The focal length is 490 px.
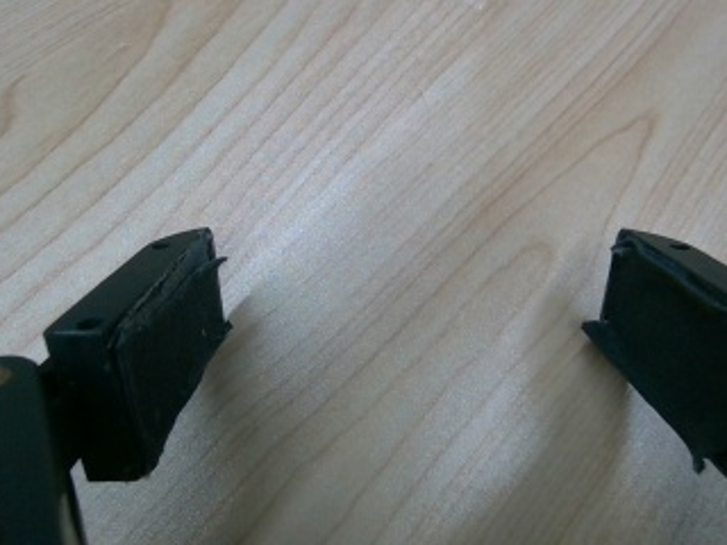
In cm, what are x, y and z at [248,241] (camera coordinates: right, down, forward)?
(-2.6, -0.7, 11.1)

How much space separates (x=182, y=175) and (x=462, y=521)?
0.315 ft

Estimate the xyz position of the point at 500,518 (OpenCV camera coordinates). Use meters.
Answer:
(0.025, 0.044, 0.087)

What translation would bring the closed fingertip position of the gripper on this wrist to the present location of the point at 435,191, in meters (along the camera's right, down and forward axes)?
(0.004, -0.021, 0.004)

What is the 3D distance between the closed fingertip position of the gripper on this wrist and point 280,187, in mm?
40

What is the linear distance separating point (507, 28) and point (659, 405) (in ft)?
0.356

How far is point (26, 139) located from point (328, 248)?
0.082 m

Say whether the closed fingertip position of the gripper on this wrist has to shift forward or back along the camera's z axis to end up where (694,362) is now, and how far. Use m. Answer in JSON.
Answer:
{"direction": "back", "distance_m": 0.040}

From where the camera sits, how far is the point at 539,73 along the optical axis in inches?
5.13

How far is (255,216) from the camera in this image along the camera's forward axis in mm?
114

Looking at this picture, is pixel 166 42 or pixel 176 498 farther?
pixel 166 42

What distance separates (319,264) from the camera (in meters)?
0.108

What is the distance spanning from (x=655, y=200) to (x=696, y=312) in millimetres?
52

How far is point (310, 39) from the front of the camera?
0.448 ft

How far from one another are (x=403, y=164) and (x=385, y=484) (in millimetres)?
71

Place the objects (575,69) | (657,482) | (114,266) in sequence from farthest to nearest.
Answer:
(575,69) → (114,266) → (657,482)

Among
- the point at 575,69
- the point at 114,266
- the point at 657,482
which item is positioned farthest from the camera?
the point at 575,69

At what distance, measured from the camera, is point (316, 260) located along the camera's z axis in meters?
0.109

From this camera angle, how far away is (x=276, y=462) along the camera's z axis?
0.301 ft

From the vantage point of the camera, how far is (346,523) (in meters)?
0.087

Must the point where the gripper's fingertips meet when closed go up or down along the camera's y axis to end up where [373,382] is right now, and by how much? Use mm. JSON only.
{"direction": "down", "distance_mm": 20}

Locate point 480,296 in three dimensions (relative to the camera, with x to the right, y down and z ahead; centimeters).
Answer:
(2.5, 0.5, 10.4)

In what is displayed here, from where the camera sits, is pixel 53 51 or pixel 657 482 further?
pixel 53 51

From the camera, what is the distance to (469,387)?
0.096 m

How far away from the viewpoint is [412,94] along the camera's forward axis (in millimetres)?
128

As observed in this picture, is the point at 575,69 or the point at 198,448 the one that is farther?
the point at 575,69

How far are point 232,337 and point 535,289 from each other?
0.211 feet
